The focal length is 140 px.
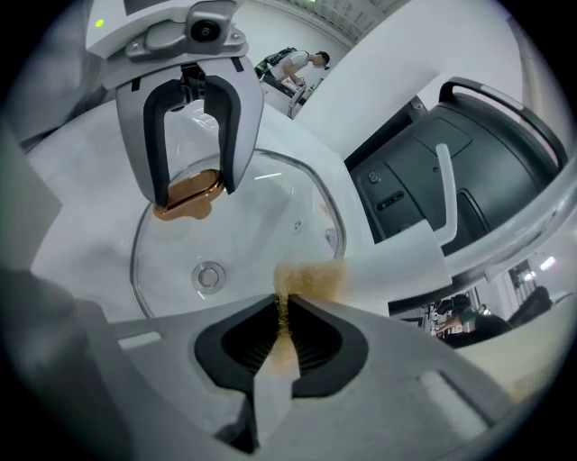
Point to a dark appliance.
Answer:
[491, 167]

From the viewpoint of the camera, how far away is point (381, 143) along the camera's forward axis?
0.428m

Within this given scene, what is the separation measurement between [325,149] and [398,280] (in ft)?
1.450

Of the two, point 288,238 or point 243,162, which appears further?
point 288,238

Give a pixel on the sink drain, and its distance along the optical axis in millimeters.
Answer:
[208,275], 216 millimeters

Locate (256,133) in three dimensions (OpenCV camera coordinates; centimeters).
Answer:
(-2.4, -7.7, 9.8)

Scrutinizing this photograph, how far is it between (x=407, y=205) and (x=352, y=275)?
1.040ft

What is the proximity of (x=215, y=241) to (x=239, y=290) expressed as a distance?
104 mm

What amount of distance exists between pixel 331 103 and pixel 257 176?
0.347 m

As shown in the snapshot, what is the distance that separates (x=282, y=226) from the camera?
0.838 ft

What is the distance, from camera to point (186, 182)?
4.13 inches

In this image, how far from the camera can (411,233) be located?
92mm

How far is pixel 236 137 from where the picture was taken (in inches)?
3.59

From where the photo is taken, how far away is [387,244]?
0.108 metres

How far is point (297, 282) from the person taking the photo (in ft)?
0.397

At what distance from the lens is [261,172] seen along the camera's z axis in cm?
25.7

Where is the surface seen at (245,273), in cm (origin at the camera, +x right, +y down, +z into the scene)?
(-7.8, 9.0, 25.0)

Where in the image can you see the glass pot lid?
[262,216]

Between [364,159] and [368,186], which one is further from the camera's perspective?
[364,159]

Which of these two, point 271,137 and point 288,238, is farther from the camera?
point 271,137
